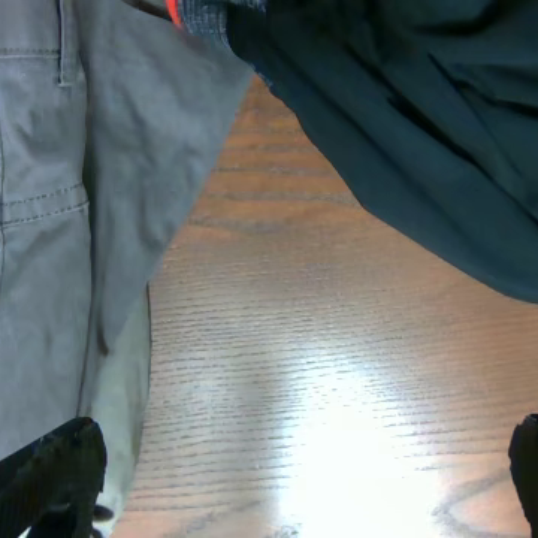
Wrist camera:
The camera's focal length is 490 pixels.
> In this camera frame, is the black cloth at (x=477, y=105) above or below where the gripper is pointing, i.e. should it move up or down?
up
> Is the black cloth located on the left relative to the gripper in this image? Answer yes or no.
No.
> How far forward, along the gripper's axis, is the black cloth from the tips of the jaws (centimetres)?
22.6
